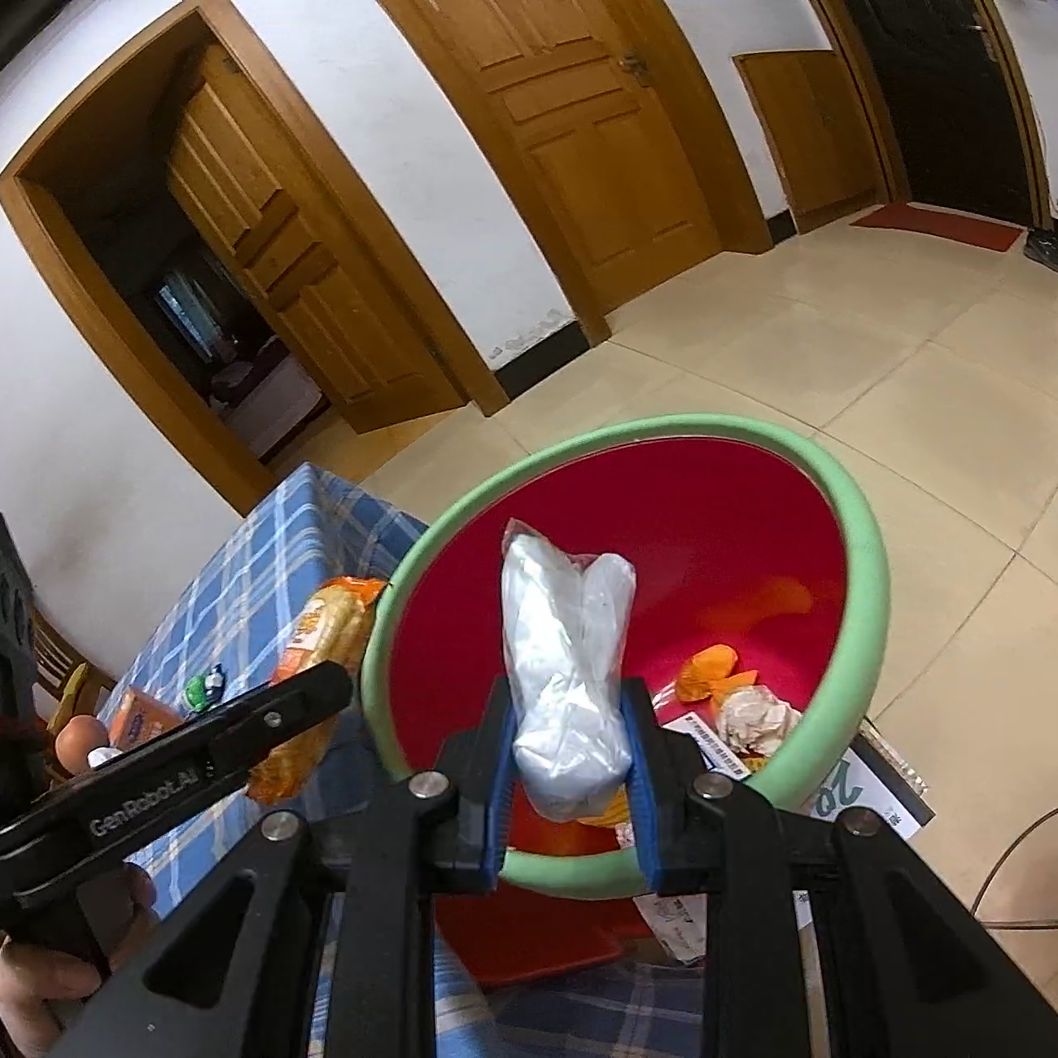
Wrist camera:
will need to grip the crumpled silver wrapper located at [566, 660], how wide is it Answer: 2.6 cm
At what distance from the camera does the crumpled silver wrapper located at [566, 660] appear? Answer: 10.9 cm
